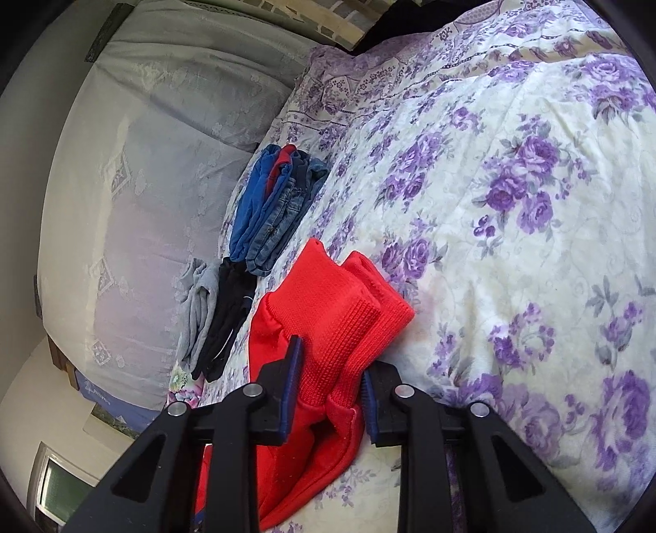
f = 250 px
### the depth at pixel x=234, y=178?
724 millimetres

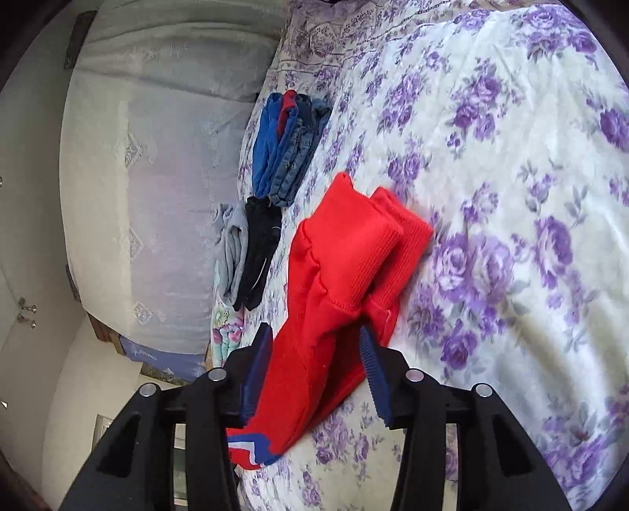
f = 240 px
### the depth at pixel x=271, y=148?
431 millimetres

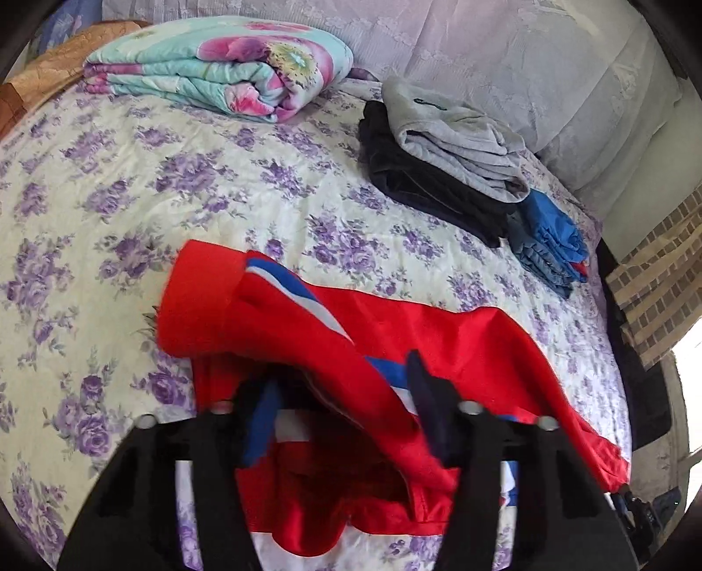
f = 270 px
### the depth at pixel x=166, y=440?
60 millimetres

